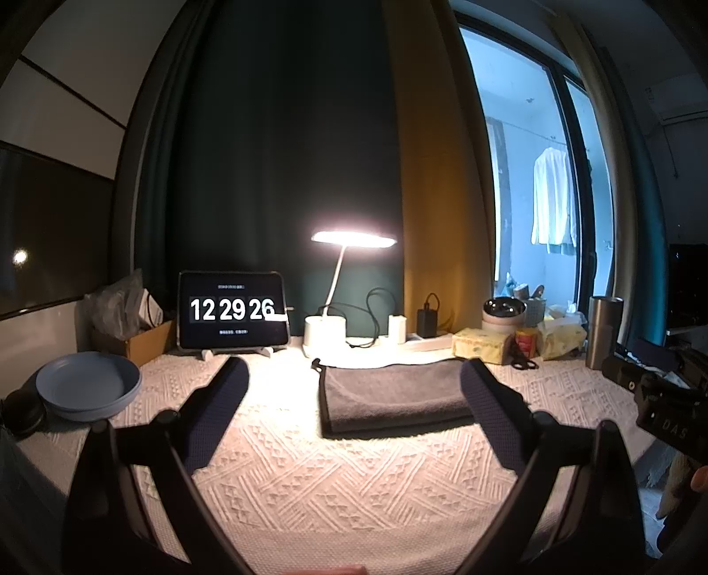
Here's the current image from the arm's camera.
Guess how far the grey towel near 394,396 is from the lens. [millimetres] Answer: The range from the camera to the grey towel near 394,396 is 382mm.
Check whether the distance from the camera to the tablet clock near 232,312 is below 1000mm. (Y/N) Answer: Y
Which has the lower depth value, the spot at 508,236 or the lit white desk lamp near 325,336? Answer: Between the spot at 508,236 and the lit white desk lamp near 325,336, the one that comes first in depth is the lit white desk lamp near 325,336.
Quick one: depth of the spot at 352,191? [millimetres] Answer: From the viewpoint of this photo, the spot at 352,191 is 625mm away.
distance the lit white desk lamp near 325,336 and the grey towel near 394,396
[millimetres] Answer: The lit white desk lamp near 325,336 and the grey towel near 394,396 are 249mm apart.
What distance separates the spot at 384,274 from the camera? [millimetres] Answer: From where the picture was taken, the spot at 384,274 is about 661mm away.
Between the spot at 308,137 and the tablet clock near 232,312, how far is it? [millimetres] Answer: distance from the tablet clock near 232,312 to the spot at 308,137 is roughly 452mm
